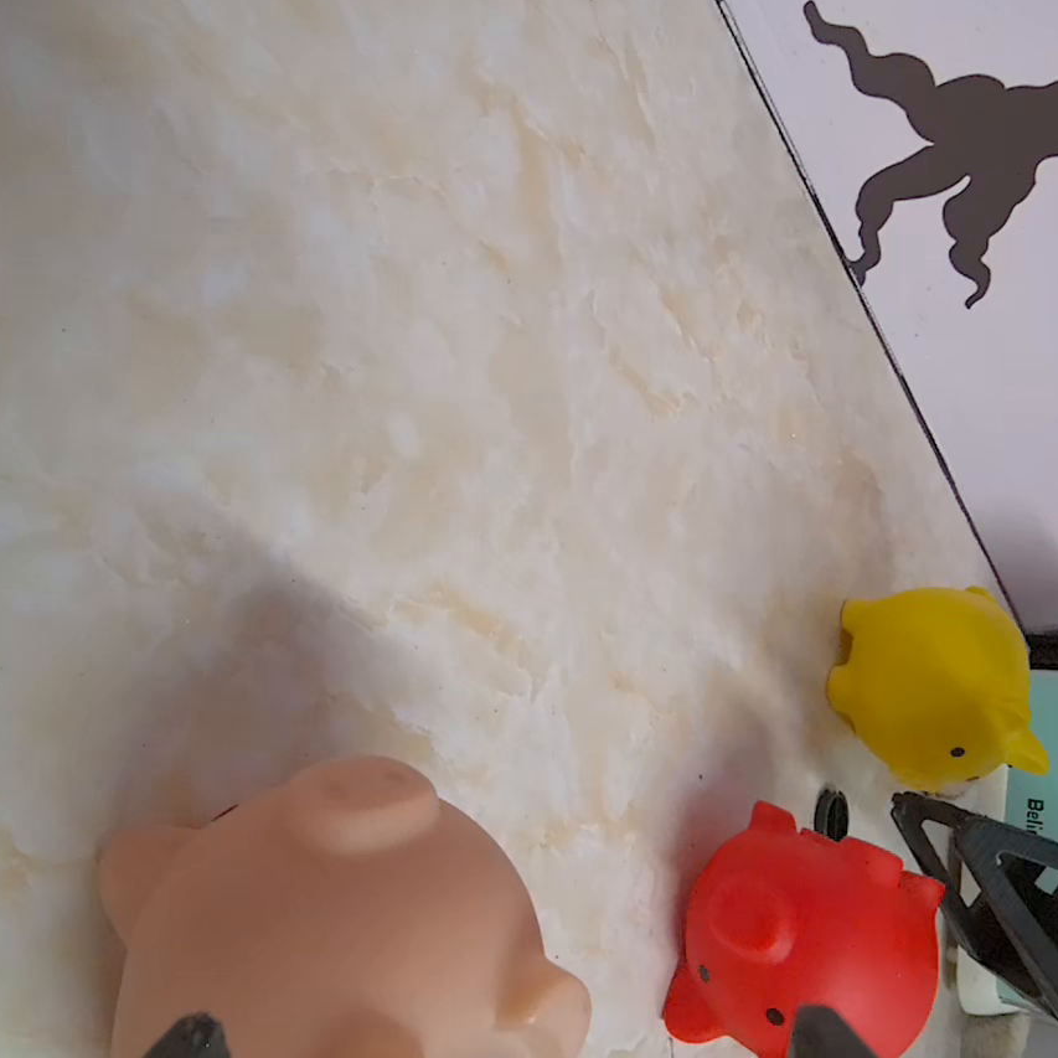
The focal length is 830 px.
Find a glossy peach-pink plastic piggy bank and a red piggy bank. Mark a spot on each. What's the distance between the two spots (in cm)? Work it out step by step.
Glossy peach-pink plastic piggy bank: pixel (335, 918), depth ≈ 17.1 cm
Red piggy bank: pixel (806, 913), depth ≈ 36.1 cm
Difference across the image ≈ 18.1 cm
Depth difference = 36.1 - 17.1 = 19.0 cm
Distance = sqrt(difference across the image^2 + depth difference^2) = sqrt(18.1^2 + 19.0^2) = 26.2 cm
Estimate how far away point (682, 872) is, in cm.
41.8
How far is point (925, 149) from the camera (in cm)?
53.4
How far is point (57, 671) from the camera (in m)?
0.216
